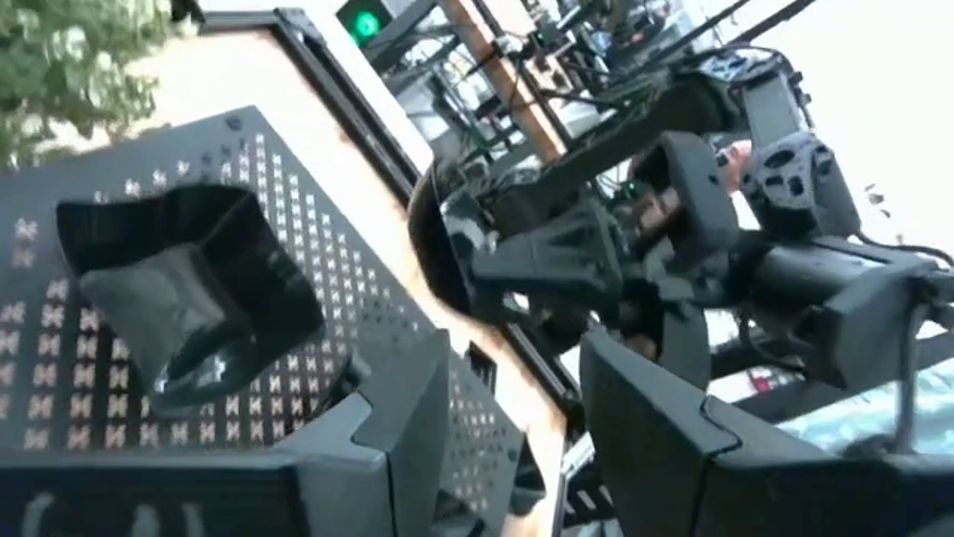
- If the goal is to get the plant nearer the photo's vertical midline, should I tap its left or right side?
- left
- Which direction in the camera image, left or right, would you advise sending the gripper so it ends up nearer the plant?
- left
